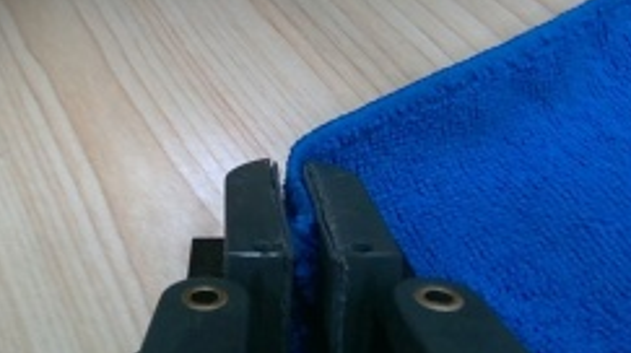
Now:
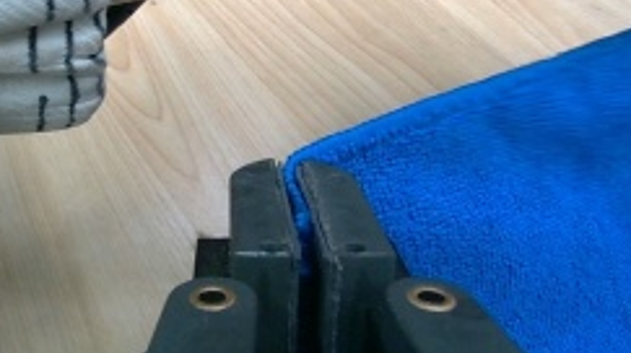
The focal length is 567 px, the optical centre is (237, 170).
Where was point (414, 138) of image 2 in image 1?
moved
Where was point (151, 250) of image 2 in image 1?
out of view
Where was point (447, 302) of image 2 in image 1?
on the gripper
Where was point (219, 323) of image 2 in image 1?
on the gripper
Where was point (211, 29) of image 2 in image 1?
out of view
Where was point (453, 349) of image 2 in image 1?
on the gripper
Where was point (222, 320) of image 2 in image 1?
on the gripper
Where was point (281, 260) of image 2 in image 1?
on the gripper
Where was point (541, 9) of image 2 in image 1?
out of view
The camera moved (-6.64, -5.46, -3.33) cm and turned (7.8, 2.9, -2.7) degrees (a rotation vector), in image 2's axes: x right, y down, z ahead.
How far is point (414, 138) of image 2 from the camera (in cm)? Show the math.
Same point in image 1: it moved, so can't triangulate
Depth by eye ≈ 13.5 cm
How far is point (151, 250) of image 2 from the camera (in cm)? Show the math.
Same point in image 1: out of view, so can't triangulate
Depth by eye ≈ 21.4 cm
